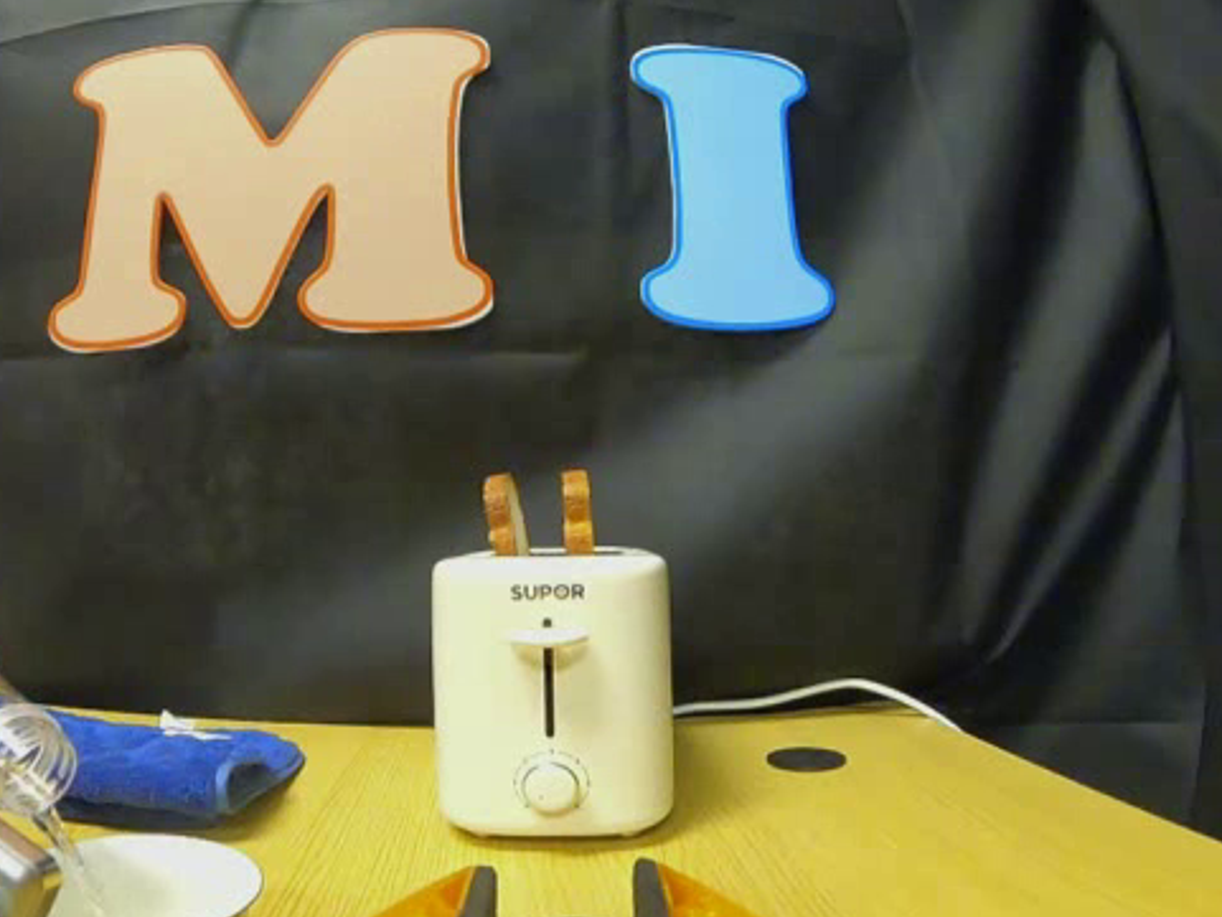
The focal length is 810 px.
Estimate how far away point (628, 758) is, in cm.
41.1
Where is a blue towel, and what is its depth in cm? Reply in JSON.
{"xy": [158, 778], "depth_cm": 39.7}
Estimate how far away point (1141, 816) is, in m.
0.343
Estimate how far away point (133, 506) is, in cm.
64.2
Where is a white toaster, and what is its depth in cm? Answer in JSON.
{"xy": [555, 621], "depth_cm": 40.9}
